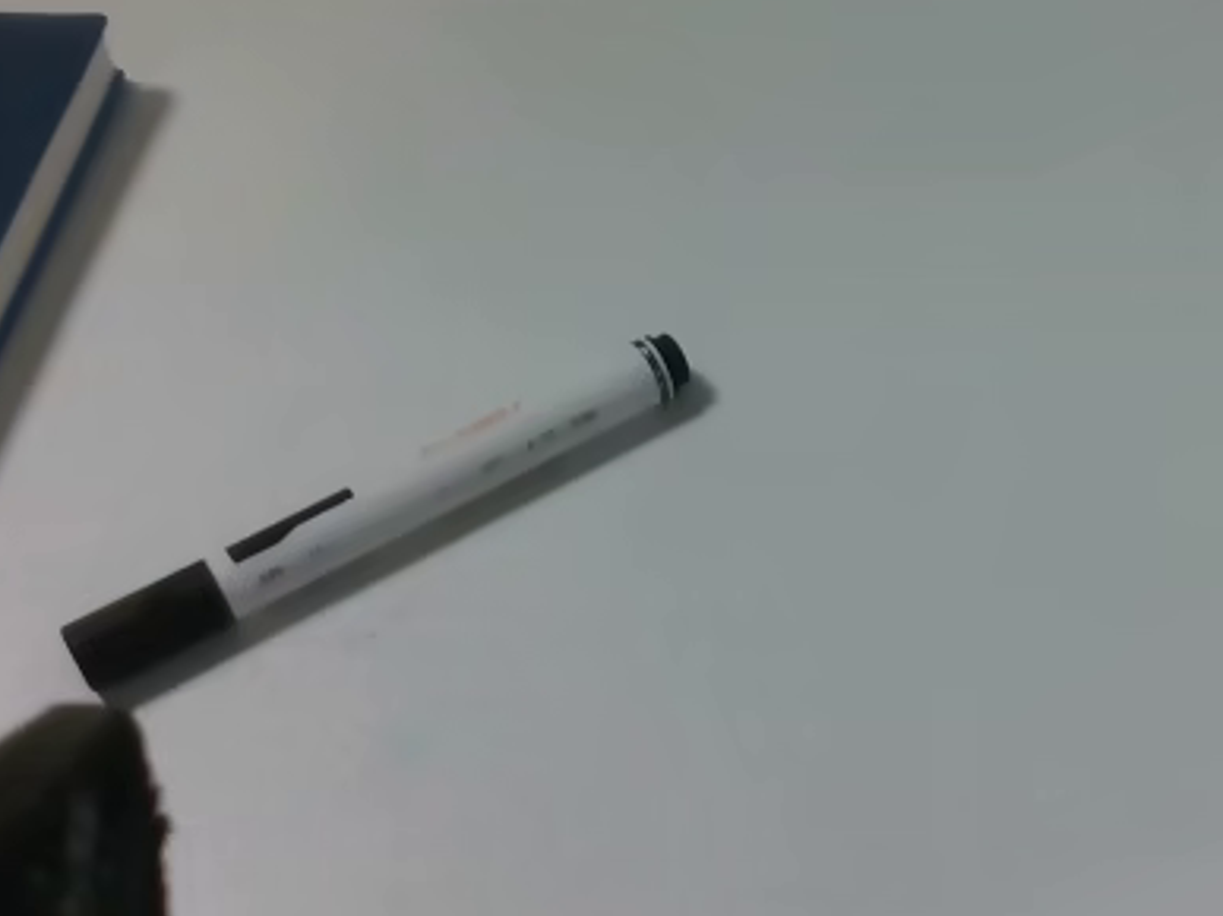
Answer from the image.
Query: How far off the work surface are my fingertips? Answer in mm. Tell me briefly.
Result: The tool tip's height over the work surface is 235 mm.
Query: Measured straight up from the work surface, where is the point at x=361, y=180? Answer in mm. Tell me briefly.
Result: Measured up from the work surface, the point at x=361, y=180 is at 0 mm.
